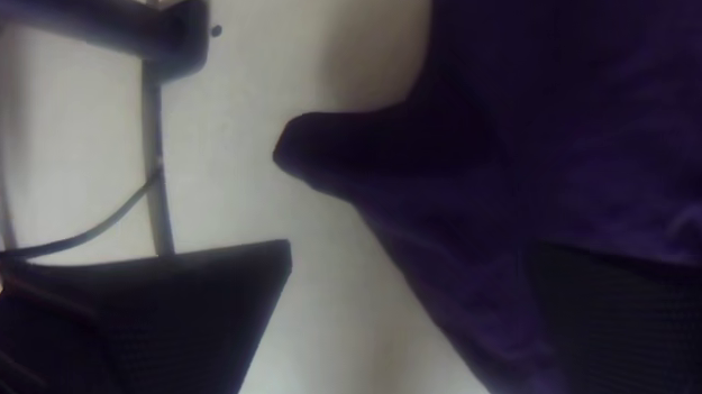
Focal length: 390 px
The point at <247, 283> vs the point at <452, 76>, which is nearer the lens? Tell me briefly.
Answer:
the point at <247, 283>
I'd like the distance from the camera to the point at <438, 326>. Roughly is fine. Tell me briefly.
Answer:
Somewhere near 162 mm.
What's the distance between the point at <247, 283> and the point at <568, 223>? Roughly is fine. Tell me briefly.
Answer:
roughly 121 mm
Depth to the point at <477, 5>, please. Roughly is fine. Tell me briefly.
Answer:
The point at <477, 5> sits about 143 mm away.
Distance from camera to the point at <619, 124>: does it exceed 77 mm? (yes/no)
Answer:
Yes
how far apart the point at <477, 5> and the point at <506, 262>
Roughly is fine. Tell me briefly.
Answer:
I'd say 111 mm.
